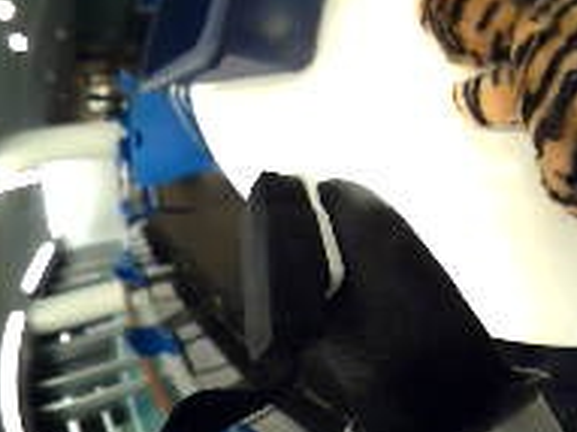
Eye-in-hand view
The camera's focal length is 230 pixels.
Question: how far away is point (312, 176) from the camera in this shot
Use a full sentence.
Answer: From where the picture was taken, point (312, 176) is about 19.9 centimetres away.

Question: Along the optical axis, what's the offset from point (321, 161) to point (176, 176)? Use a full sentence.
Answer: Along the viewing axis, point (176, 176) lies beyond point (321, 161) by 50.7 centimetres.

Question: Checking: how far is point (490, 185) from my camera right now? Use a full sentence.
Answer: From where the picture was taken, point (490, 185) is about 10.3 centimetres away.

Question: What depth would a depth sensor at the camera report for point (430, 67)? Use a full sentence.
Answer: The estimated depth of point (430, 67) from the camera is 10.8 centimetres.

